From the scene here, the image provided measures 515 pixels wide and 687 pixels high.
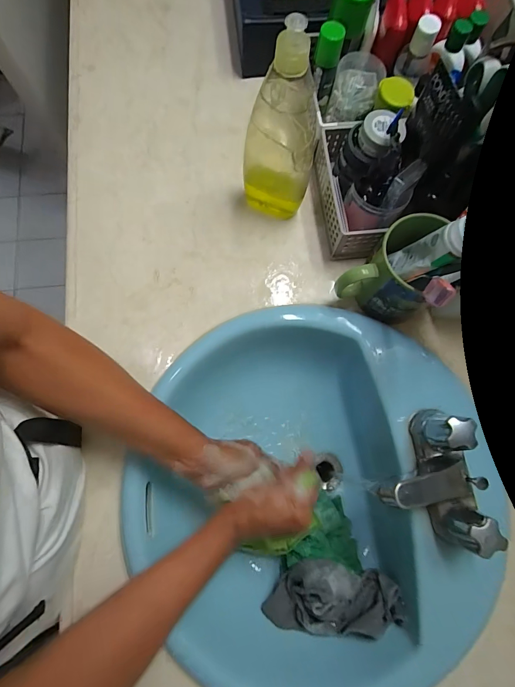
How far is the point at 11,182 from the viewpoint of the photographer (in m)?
1.499

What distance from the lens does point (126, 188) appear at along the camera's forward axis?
0.531 metres

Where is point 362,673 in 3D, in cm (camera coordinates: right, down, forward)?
(11.4, 35.8, 38.0)

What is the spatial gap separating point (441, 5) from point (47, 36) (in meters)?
0.964

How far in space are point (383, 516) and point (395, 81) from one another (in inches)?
24.06

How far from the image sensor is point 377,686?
368 millimetres

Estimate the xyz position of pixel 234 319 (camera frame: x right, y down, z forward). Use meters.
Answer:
(-0.031, -0.032, 0.474)

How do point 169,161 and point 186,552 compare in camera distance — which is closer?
point 186,552

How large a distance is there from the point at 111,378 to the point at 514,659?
0.553 m

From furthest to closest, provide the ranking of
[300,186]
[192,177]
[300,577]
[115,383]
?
[192,177] > [300,186] > [300,577] > [115,383]

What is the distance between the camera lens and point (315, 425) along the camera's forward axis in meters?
0.558

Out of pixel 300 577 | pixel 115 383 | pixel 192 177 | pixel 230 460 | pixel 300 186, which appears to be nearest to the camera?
pixel 115 383

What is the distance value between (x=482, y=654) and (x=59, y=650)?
0.459 metres

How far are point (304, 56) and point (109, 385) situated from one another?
1.113 feet

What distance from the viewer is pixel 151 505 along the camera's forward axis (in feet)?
1.378

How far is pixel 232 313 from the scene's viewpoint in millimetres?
483

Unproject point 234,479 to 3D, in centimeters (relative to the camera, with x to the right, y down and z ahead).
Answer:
(-2.6, 15.3, 39.4)

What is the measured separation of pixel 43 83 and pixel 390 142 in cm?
105.4

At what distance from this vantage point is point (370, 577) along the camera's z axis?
0.456 meters

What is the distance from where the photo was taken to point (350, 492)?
53.7 centimetres

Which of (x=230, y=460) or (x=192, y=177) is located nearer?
(x=230, y=460)

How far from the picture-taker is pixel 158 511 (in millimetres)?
425

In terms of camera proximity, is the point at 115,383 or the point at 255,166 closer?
the point at 115,383
